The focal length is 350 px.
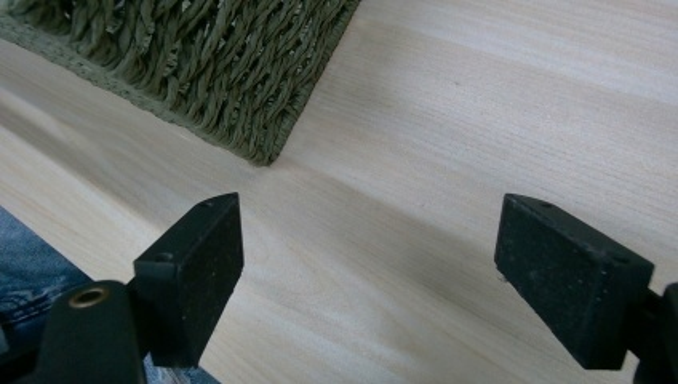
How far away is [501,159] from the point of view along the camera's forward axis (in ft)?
0.490

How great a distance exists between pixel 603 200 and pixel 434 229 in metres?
0.066

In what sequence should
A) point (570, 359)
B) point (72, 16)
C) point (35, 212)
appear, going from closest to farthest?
point (72, 16)
point (570, 359)
point (35, 212)

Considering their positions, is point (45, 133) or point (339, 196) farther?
point (45, 133)

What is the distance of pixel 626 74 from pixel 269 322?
7.41 inches

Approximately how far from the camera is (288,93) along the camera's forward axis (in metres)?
0.162

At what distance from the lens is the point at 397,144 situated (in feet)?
0.535

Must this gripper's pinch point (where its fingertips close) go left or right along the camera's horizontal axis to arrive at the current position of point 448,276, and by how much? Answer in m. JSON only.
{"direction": "right", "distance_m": 0.038}

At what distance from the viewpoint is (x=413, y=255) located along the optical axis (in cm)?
15.2

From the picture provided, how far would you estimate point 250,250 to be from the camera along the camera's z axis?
174 millimetres

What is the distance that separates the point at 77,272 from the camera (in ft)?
1.019

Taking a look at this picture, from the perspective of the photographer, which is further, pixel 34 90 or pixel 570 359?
pixel 34 90

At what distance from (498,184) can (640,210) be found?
0.051 metres

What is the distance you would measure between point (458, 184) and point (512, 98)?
0.045 m

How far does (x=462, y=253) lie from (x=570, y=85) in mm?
85

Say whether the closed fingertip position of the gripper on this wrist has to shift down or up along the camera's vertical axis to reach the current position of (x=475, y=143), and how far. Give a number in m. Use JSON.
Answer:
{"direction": "up", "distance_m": 0.028}

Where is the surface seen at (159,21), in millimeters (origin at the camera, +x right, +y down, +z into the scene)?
(-50, -48, 97)

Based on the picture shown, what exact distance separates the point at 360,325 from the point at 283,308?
0.123ft

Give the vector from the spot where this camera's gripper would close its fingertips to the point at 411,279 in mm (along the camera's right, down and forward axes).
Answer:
(23, 31, 38)

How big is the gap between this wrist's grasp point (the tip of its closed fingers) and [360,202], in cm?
5.0

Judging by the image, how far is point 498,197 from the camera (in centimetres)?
14.7

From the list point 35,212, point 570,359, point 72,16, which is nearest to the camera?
point 72,16

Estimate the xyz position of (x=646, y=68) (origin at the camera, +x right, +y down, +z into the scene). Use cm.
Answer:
(12.5, -5.0, 14.0)

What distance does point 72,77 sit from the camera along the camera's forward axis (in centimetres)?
23.2

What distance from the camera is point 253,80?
140mm

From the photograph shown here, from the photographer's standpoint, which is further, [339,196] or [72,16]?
[339,196]

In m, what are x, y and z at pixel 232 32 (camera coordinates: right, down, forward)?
(-0.037, -0.055, 0.121)
